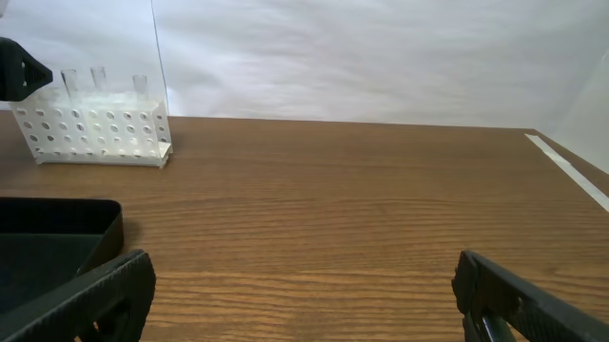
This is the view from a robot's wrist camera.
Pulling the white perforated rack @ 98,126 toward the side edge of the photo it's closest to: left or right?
left
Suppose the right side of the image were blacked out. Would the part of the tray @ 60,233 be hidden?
no
